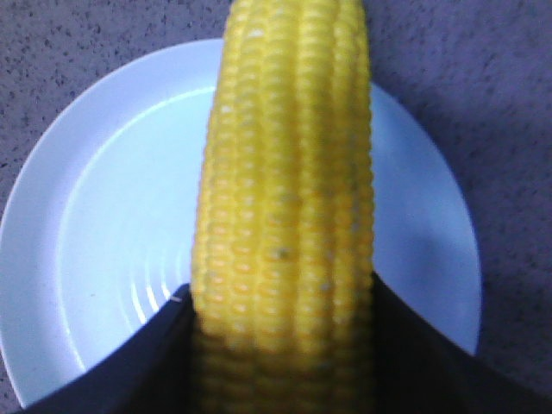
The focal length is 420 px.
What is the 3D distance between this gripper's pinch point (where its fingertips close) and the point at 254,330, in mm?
30

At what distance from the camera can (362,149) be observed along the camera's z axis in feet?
0.336

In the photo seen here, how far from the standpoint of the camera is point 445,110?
0.175 meters

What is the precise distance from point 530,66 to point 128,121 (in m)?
0.168

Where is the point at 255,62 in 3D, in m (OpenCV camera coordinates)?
(-0.004, -0.032, 0.102)

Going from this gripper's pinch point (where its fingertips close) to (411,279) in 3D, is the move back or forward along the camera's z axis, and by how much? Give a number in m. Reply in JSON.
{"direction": "forward", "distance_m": 0.044}

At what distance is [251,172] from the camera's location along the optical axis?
9.5cm

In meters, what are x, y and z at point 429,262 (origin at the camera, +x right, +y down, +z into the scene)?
(0.057, 0.024, 0.157)

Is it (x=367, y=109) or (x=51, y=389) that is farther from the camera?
(x=51, y=389)

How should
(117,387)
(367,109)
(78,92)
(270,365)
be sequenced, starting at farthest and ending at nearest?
(78,92) > (367,109) > (270,365) > (117,387)

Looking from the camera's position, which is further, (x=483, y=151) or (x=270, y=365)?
(x=483, y=151)

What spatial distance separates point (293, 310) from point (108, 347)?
122mm

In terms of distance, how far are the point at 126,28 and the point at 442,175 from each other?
156 mm

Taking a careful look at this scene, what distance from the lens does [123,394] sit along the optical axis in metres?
0.064

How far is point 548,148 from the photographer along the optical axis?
16.7 cm

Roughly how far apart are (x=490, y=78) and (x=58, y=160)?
183mm

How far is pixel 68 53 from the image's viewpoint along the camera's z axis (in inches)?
8.02

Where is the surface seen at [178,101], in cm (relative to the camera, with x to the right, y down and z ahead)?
(-4.1, -4.2, 18.5)

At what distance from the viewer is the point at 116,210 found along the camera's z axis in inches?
7.34

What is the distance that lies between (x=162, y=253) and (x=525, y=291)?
0.144 metres

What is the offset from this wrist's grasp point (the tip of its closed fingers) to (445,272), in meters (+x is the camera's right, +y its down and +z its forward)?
(0.059, -0.005, 0.037)

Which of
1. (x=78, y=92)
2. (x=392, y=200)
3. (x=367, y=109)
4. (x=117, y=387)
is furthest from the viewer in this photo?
(x=78, y=92)

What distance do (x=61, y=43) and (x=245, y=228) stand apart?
16.8 cm

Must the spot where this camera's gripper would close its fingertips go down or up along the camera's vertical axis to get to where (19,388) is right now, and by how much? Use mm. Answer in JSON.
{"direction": "down", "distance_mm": 42}

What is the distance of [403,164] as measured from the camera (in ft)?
0.527

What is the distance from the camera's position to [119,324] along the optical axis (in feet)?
0.586
